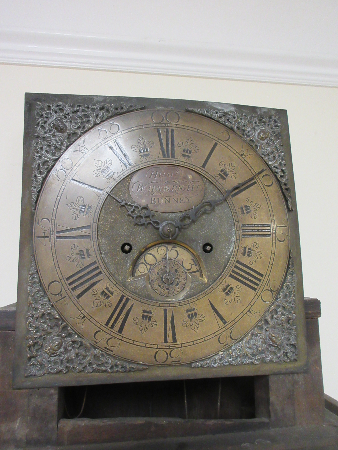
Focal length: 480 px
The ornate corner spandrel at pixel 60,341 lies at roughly 49.9 cm from the camera.
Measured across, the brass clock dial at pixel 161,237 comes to 28.3 cm.
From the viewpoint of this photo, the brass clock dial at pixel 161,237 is 53.2 cm away.
